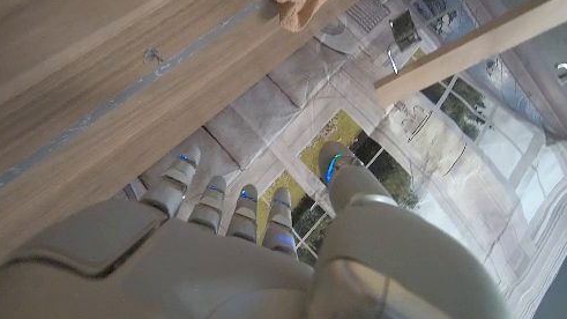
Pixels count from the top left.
Depth of pixel column 75, row 49 from the viewer in cm? 16 centimeters
Which is nearer to us in this shot, pixel column 347, row 52 or pixel column 198, row 53? Pixel column 198, row 53
Give an estimate of the distance between pixel column 75, row 49 and pixel column 316, row 183. (in cm) 48 centimeters
